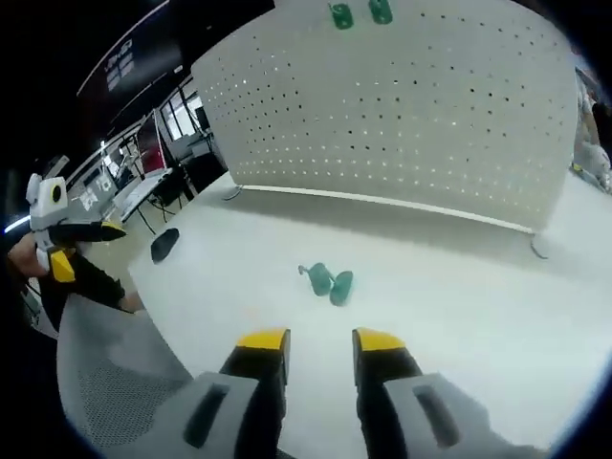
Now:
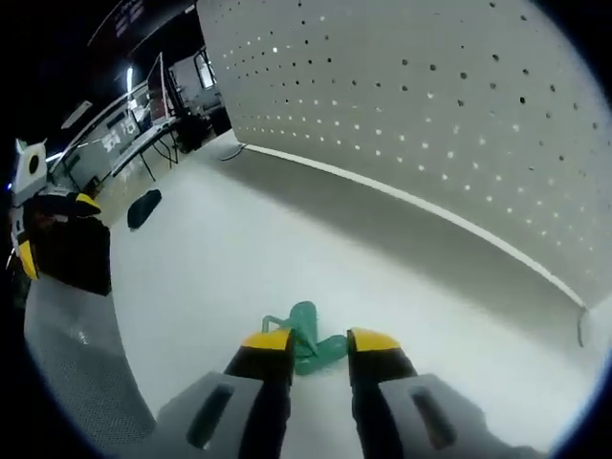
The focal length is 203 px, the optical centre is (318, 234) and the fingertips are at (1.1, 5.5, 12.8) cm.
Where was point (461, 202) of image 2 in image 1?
[431, 194]
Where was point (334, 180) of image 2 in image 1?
[328, 200]
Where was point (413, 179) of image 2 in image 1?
[392, 185]
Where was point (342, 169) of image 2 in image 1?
[332, 191]
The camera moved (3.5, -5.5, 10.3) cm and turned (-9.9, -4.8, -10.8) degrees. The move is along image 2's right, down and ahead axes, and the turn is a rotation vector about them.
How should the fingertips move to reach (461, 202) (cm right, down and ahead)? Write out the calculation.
Same point in image 1: (431, 194)
Lens distortion: too large to triangulate
Depth by eye ~ 16.7 cm
Right of the camera ~ 14.6 cm
Down from the camera ~ -3.3 cm
Offset = (right, down, depth) - fingertips = (14.6, -3.3, 16.7) - (1.1, 5.5, 12.8) = (13.5, -8.8, 3.9) cm
Between the fingers? no
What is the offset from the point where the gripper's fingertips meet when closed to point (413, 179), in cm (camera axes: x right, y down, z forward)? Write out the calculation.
Same point in image 1: (392, 185)
Lens distortion: too large to triangulate
Depth by eye ~ 19.3 cm
Right of the camera ~ 10.1 cm
Down from the camera ~ -5.9 cm
Offset = (right, down, depth) - fingertips = (10.1, -5.9, 19.3) - (1.1, 5.5, 12.8) = (9.0, -11.4, 6.5) cm
Between the fingers? no
